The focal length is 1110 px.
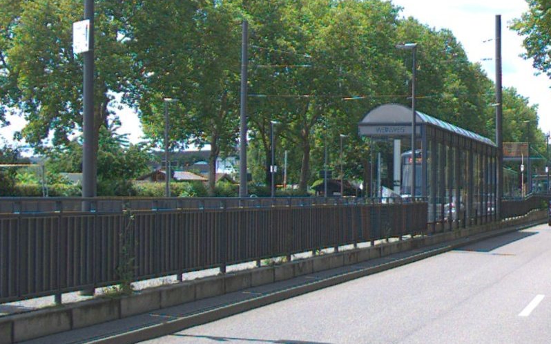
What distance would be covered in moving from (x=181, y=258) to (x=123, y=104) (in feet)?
193

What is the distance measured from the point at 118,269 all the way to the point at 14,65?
156 ft

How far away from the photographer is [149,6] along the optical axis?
64.4 m

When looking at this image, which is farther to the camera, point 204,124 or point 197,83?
point 204,124

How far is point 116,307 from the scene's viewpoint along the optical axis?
11466 millimetres

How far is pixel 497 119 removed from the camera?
158 ft

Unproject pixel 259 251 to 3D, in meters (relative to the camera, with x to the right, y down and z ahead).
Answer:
(-0.22, 1.09, 16.12)

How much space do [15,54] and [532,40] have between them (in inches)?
1115

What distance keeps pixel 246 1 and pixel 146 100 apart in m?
17.5

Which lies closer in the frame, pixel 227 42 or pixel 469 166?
pixel 469 166

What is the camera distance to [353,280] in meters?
18.7

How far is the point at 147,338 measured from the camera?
10980 millimetres

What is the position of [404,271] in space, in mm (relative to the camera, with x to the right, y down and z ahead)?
(2430, 1801, 21024)

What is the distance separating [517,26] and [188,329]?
181 ft

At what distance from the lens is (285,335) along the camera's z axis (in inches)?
464

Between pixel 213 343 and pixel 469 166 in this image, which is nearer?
pixel 213 343

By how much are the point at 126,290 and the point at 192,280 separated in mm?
2370

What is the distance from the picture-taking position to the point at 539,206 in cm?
6275

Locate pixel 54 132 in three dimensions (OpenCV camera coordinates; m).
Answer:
(-11.64, -1.96, 61.63)

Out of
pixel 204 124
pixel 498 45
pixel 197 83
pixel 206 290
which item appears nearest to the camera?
pixel 206 290

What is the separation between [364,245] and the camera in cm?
2329

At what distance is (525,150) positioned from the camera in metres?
59.5

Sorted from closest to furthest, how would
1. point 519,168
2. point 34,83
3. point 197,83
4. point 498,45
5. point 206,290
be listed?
point 206,290, point 498,45, point 519,168, point 34,83, point 197,83
